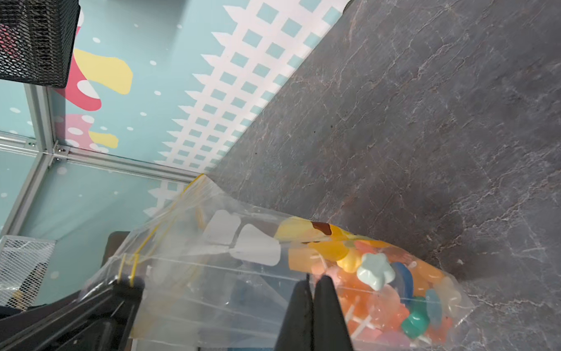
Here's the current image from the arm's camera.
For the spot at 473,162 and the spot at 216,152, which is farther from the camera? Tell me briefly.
Looks like the spot at 216,152.
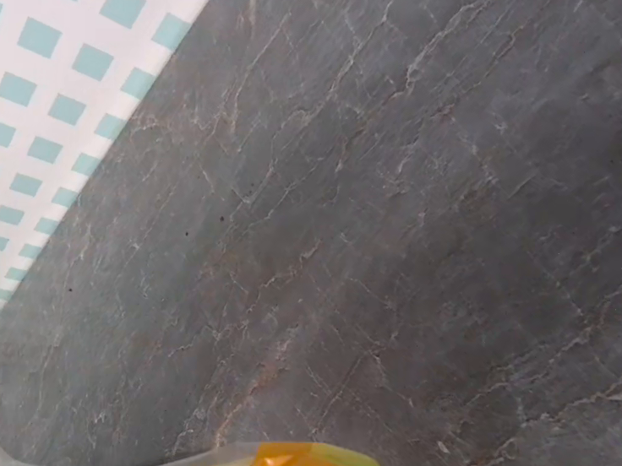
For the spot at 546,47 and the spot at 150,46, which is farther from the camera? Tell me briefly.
Looks like the spot at 150,46.
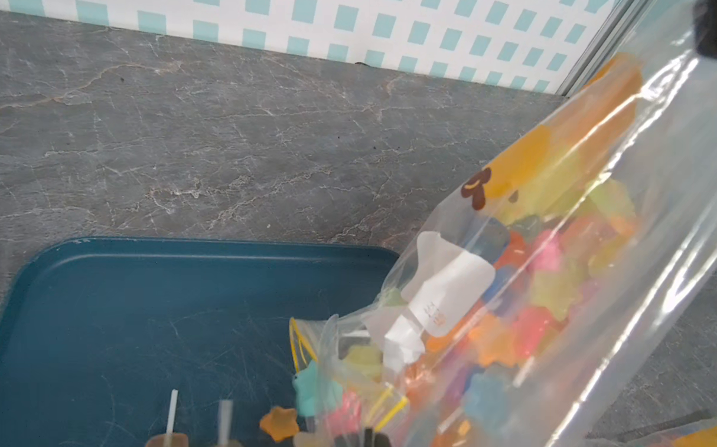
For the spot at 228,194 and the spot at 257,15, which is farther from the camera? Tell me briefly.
Looks like the spot at 257,15.
